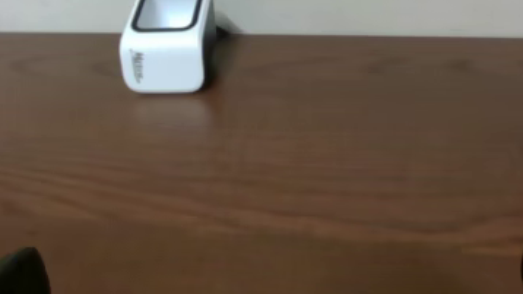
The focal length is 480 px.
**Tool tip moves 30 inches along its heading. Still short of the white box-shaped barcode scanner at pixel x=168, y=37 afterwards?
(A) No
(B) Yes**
(A) No

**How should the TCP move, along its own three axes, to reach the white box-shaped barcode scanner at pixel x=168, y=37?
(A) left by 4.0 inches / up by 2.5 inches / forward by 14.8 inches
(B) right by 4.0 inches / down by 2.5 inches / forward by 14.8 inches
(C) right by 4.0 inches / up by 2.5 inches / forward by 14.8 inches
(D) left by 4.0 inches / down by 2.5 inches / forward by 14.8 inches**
(D) left by 4.0 inches / down by 2.5 inches / forward by 14.8 inches

